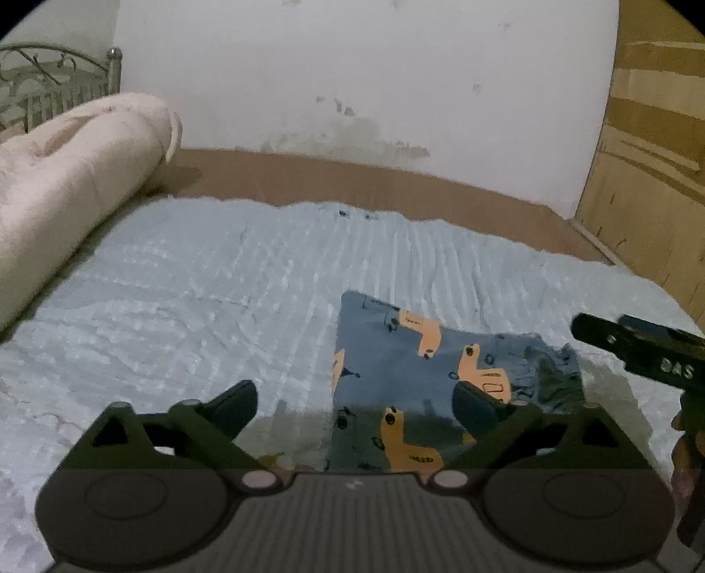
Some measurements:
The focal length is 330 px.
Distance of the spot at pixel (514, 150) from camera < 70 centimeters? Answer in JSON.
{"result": false}
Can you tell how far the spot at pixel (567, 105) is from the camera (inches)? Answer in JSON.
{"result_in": 37.8}
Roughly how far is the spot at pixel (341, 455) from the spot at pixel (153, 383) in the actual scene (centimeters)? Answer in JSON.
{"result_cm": 16.2}
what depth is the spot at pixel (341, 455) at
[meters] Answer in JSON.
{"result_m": 0.170}
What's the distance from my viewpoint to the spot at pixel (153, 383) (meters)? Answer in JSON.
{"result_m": 0.219}
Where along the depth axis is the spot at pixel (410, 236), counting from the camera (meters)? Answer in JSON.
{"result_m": 0.508}
